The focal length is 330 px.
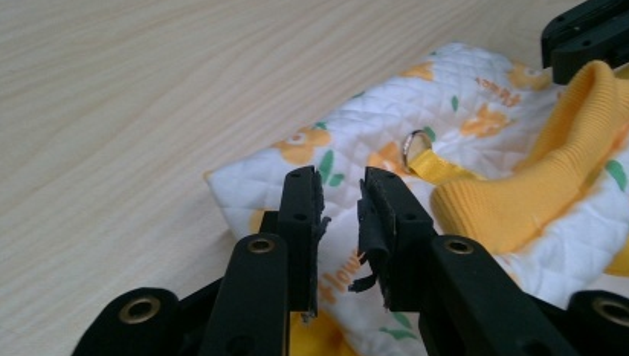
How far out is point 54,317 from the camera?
12.2 centimetres

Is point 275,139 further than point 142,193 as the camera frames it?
Yes

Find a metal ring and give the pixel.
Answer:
[414,145]

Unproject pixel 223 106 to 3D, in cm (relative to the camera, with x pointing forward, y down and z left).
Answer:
(18.8, -4.1, 5.2)

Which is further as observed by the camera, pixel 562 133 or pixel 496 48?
pixel 496 48

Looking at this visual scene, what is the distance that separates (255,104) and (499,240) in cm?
14.5

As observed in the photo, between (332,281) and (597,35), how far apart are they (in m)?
0.162

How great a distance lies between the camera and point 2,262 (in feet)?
0.422

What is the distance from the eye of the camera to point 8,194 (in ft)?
0.467

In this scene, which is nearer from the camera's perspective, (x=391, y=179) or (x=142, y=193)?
(x=391, y=179)

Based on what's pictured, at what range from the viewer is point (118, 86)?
18.3cm

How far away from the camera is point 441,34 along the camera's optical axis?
0.263m

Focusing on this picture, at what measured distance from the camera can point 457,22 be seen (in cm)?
27.6

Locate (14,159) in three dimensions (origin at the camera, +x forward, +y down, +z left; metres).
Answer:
(0.151, -0.008, 0.139)

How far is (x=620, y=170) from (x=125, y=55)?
25.1 centimetres

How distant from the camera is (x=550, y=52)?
0.160 metres

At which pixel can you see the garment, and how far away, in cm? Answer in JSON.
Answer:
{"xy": [477, 185], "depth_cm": 9.4}

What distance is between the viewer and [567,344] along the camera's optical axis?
0.157 feet

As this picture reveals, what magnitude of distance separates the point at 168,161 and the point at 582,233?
6.89 inches
